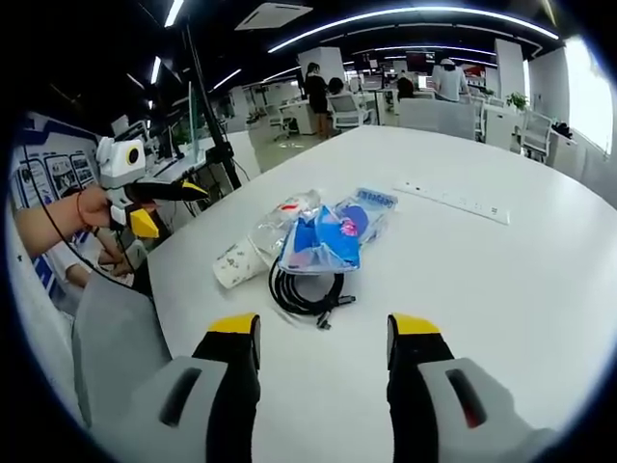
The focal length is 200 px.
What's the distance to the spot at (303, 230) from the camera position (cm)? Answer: 32.8 centimetres
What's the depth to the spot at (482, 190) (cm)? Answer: 38.5 centimetres
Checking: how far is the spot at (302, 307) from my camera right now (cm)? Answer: 25.9 centimetres
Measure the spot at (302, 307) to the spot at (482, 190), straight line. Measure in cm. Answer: 49.4 centimetres
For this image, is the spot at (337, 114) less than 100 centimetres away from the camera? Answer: No
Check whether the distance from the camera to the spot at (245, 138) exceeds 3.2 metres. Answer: No
